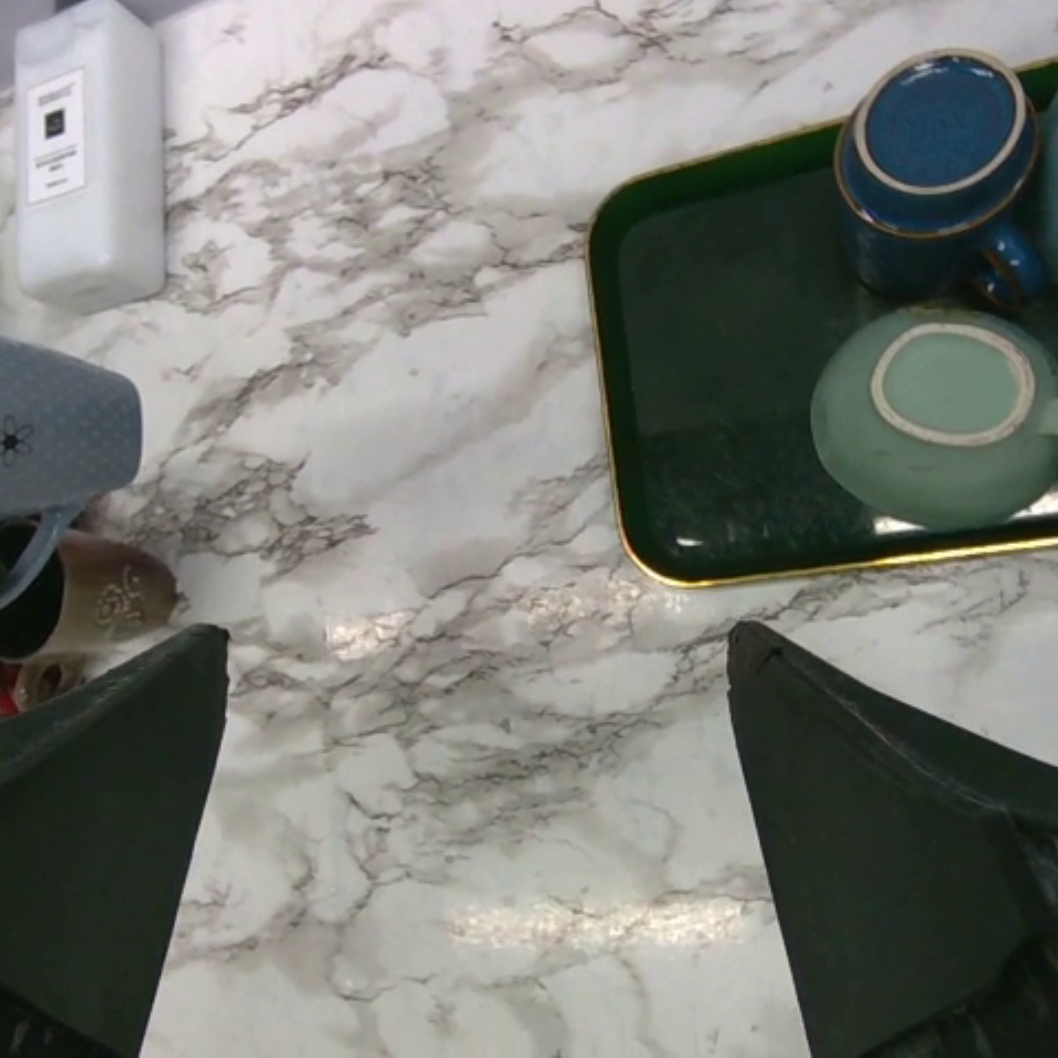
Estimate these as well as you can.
When the white bottle @ (89, 62) and the green tray @ (727, 294) are compared by camera distance, the farther is the white bottle.
The longest visible dimension of the dark-blue mug @ (937, 146) is 0.086 metres.
Taking depth into account, the white bottle @ (89, 62) and the dark-blue mug @ (937, 146) are 0.442 metres apart.
